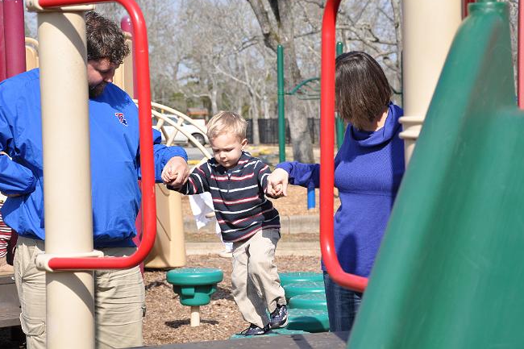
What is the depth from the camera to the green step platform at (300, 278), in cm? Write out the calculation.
Opposite edges: (279, 279), (322, 274)
True size across the view ≈ 32.5 cm
Apparent size = √((322 - 279)² + (279 - 274)²) = 43 px
Focal length ≈ 790 px
Distance from the camera = focal length × true size / apparent size = 790 × 32.5 / 43 = 597.1 cm
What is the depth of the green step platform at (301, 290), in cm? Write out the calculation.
Opposite edges: (285, 292), (323, 284)
True size across the view ≈ 27.8 cm
Apparent size = √((323 - 285)² + (292 - 284)²) = 39 px
Distance from the camera = focal length × true size / apparent size = 790 × 27.8 / 39 = 563.1 cm
